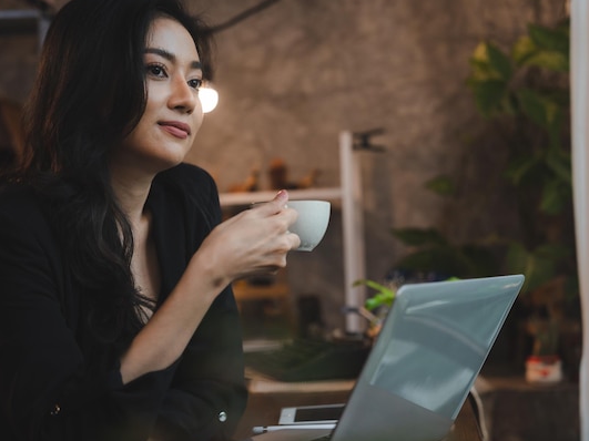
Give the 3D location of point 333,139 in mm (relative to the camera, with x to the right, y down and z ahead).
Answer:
(183, -385, 4185)

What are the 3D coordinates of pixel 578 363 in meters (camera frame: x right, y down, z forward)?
(1.11, 0.56, 3.47)

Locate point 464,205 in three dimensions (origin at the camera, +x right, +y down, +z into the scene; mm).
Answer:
(787, -69, 4112)

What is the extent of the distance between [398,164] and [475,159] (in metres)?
0.35

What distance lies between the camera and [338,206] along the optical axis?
165 inches

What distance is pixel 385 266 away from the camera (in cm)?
418

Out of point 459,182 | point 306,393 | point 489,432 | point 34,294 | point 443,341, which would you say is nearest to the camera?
point 443,341

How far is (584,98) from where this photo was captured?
78.3 inches

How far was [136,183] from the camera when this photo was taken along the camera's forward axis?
1.31 m

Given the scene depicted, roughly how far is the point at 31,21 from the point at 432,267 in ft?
6.15

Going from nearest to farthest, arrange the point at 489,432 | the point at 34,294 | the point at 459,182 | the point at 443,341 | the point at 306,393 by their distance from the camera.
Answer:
the point at 443,341 < the point at 34,294 < the point at 306,393 < the point at 489,432 < the point at 459,182

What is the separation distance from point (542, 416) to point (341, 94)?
1.71 metres

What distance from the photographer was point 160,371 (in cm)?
109

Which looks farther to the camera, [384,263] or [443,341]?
[384,263]

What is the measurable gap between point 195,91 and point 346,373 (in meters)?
0.74

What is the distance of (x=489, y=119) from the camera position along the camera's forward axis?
158 inches

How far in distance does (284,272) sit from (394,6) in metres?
1.35

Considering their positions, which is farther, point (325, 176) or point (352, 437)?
point (325, 176)

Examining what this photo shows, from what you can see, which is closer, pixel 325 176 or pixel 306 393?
pixel 306 393

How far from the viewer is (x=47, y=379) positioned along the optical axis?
3.41 feet

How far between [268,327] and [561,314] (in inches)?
50.4

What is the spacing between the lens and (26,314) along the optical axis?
1.07m

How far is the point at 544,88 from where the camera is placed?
3.88 meters
